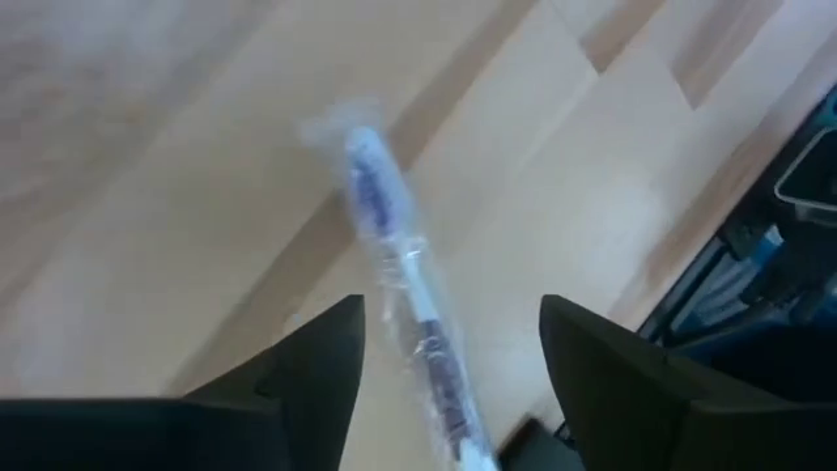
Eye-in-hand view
Prompt: Give the along-axis distance from the fingertip plane to the wrapped toothbrush seen at (x=399, y=280).
Response: Along the gripper's pointing direction, the wrapped toothbrush seen at (x=399, y=280) lies ahead of the fingertips by 3.3 cm.

Prompt: Is the wrapped toothbrush seen at (x=399, y=280) rightward of where the gripper currently is? (Y/N)
Response: N

